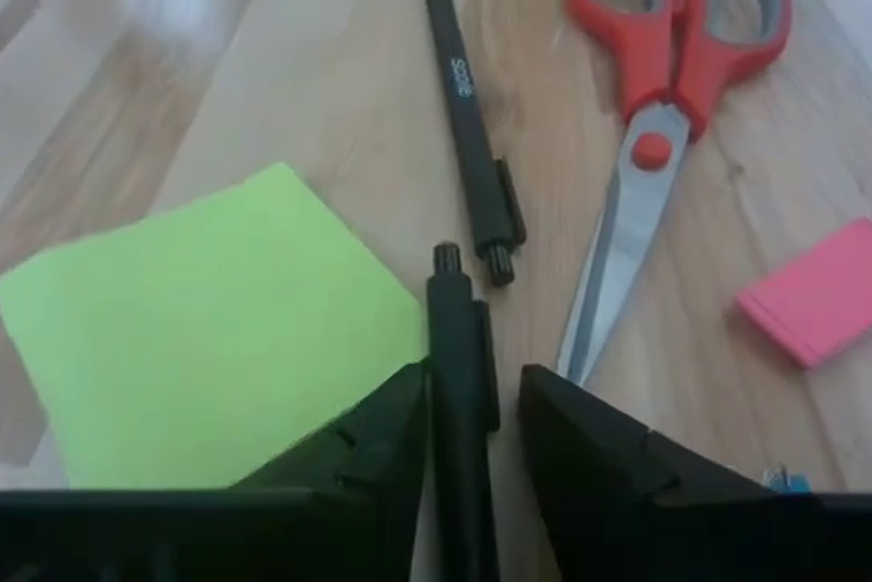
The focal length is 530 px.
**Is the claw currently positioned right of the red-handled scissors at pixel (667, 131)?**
no

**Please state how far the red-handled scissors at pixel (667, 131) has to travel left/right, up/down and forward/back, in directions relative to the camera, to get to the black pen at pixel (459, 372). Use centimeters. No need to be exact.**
left by 6, then down by 6, then back by 4

